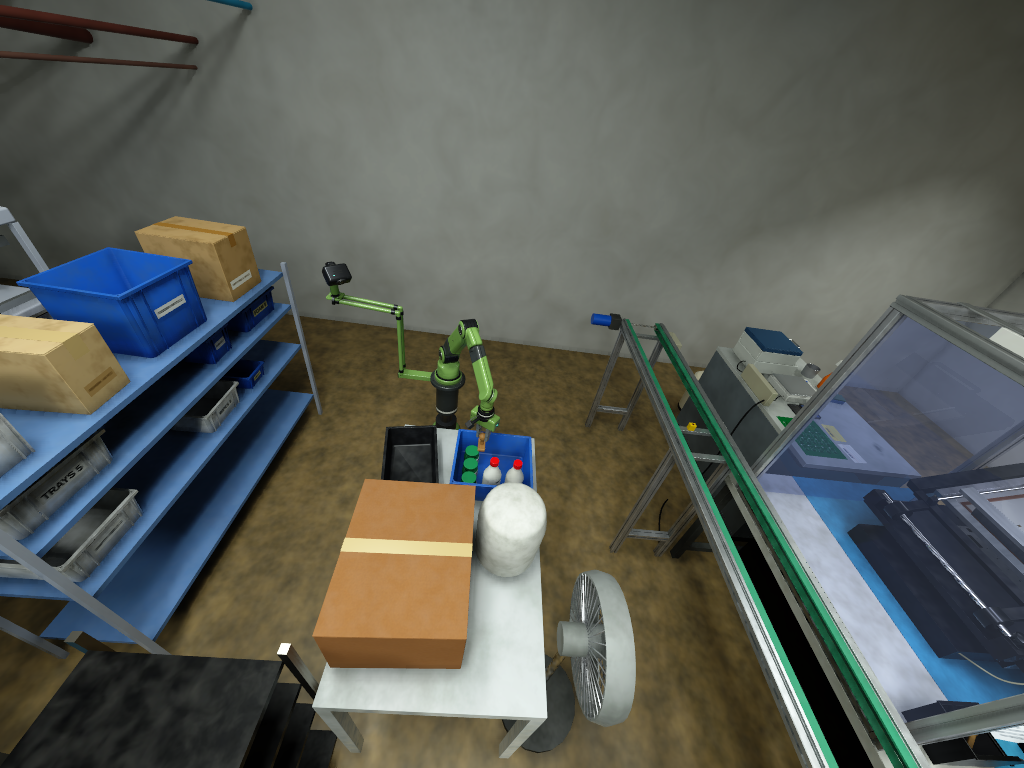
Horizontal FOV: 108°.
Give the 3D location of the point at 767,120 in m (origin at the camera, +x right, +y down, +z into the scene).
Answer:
(1.827, -1.885, 2.665)

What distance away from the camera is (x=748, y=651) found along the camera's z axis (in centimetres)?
192.9

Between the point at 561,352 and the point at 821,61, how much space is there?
2754 mm

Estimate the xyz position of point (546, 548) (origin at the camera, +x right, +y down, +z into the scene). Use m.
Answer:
(0.204, 0.973, 2.204)

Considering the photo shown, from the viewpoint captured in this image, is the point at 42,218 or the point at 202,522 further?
the point at 42,218

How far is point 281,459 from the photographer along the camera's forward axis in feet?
7.91

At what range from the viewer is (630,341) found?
2.33m

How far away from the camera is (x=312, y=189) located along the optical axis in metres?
2.98

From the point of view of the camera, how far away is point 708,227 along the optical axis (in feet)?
10.27

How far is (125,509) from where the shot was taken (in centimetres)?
134.2

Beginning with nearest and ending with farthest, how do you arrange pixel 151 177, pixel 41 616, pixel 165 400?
pixel 165 400 → pixel 41 616 → pixel 151 177

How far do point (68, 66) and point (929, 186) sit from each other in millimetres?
6314

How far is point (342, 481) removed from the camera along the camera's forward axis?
235.2 cm

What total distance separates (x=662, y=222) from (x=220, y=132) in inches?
136.34

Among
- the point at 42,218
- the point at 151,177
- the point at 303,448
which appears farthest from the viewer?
the point at 42,218

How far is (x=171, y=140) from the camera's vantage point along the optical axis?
278.4cm

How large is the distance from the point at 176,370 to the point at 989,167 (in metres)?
5.48

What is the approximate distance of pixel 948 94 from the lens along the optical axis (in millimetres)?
2561

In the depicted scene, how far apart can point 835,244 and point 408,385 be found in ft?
12.63

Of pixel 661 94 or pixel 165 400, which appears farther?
pixel 661 94

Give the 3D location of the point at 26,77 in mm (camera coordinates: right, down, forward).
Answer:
(-3340, -2108, 2563)

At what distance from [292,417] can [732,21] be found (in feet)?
12.39

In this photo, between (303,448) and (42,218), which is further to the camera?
(42,218)
